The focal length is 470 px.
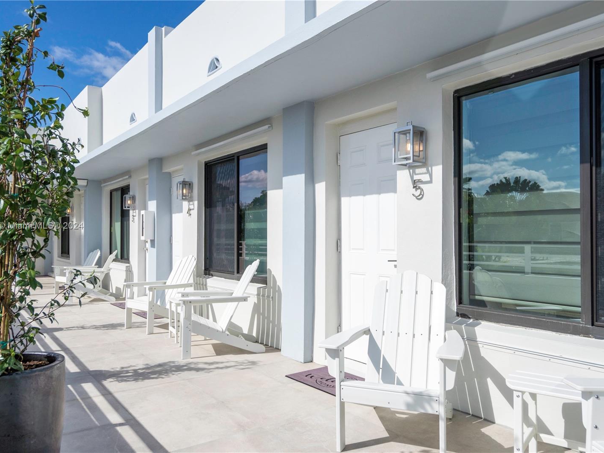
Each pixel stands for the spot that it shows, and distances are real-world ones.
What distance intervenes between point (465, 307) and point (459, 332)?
21cm

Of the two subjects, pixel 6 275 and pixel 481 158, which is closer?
pixel 6 275

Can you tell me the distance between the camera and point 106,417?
3.05 meters

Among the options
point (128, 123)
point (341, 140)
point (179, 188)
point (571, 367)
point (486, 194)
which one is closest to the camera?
point (571, 367)

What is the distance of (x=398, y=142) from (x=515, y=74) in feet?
2.83

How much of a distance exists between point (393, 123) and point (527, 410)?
229 centimetres

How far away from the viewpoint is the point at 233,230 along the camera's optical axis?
5897 mm

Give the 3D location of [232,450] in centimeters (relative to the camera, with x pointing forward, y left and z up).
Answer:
(258, 39, -125)

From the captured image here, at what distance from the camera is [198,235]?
21.2ft

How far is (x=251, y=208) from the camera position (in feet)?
18.4

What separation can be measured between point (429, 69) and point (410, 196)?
0.94m

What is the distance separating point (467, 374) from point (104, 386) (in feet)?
9.05

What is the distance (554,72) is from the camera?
2.87 metres

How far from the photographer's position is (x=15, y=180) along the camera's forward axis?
2.16m

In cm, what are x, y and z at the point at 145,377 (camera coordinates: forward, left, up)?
(392, 134, -128)

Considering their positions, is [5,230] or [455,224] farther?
[455,224]

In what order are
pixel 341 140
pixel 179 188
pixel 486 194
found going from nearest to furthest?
pixel 486 194 < pixel 341 140 < pixel 179 188

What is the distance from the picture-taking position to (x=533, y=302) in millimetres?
2962

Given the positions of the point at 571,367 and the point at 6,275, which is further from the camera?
the point at 571,367

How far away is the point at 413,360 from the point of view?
116 inches

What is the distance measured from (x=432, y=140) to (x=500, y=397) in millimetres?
1770

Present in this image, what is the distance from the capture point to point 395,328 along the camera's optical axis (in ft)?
10.0

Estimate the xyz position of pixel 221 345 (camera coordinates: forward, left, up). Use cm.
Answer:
(508, 88, -131)
